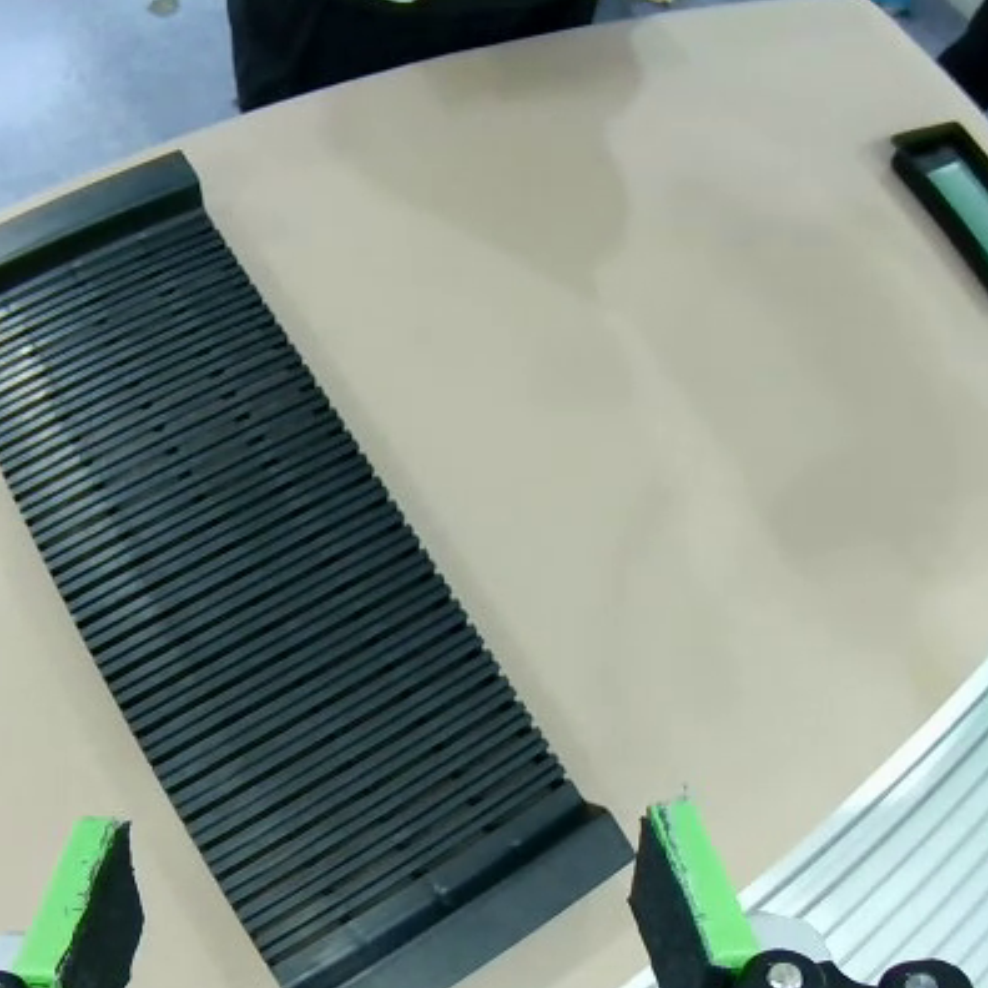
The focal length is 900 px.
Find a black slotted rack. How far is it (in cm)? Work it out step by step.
Pixel: (377, 804)
Edges: (102, 677), (388, 498)
Size in pixels = √((388 - 102)² + (677 - 498)²) = 337 px
Real size ≈ 17.6 cm
Distance = focal length · real size / size in pixels = 900 · 17.6 / 337 = 47.0 cm
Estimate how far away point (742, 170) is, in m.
0.64
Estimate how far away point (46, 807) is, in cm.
42.4
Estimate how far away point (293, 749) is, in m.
0.43
